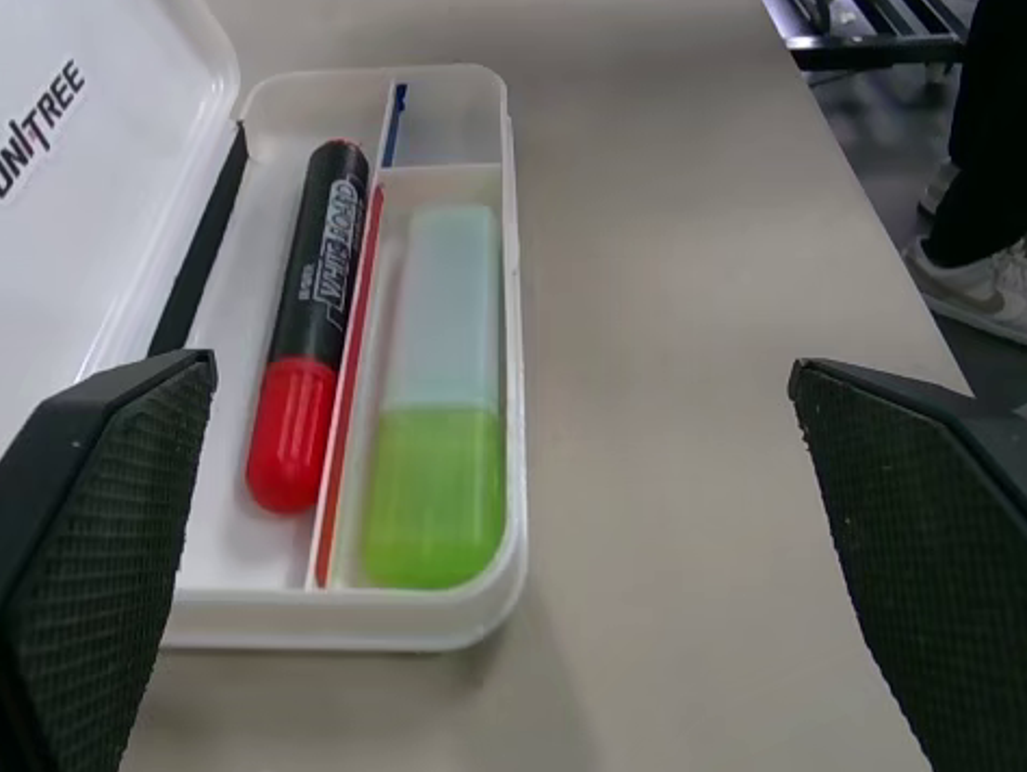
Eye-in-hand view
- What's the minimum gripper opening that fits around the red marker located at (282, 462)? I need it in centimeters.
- about 1.6 cm
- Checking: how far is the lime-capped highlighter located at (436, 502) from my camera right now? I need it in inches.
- about 5.9 in
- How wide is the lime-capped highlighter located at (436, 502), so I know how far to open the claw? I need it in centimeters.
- about 2.4 cm
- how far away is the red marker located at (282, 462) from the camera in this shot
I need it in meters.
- about 0.162 m
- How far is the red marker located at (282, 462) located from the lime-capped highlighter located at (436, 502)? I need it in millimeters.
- about 32 mm
